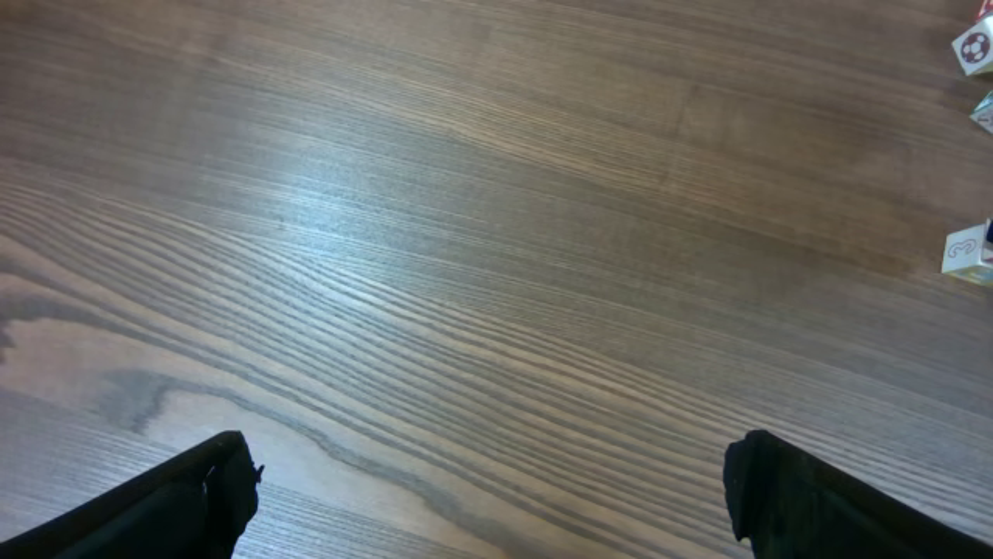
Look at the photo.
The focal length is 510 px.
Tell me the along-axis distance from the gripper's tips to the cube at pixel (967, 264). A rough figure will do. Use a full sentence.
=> Depth-wise, along the approach, the cube at pixel (967, 264) lies in front of the fingers by 24 centimeters.
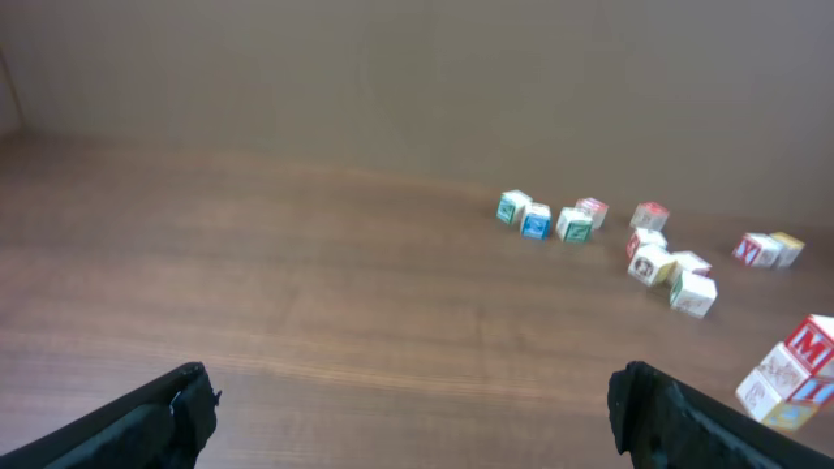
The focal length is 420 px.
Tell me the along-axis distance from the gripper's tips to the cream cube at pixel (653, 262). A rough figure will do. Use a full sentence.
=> Depth-wise, along the approach, the cream cube at pixel (653, 262) lies in front of the fingers by 33 centimeters.
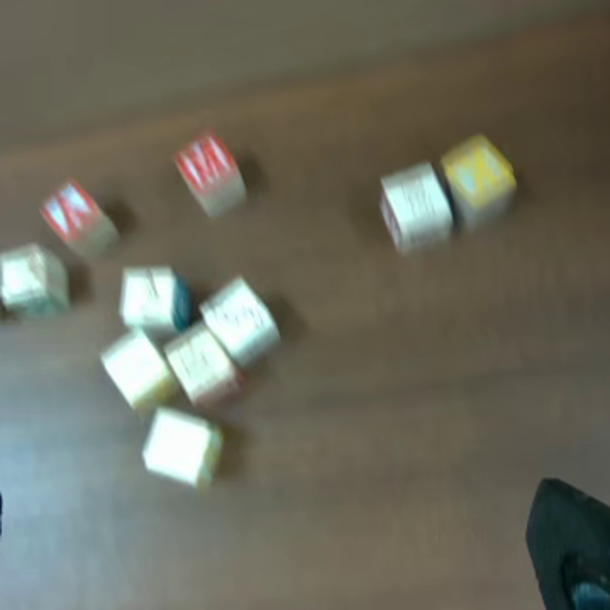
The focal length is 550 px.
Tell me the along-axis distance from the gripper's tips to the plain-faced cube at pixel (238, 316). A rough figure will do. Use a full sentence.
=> Depth-wise, along the approach, the plain-faced cube at pixel (238, 316) lies in front of the fingers by 21 centimeters.
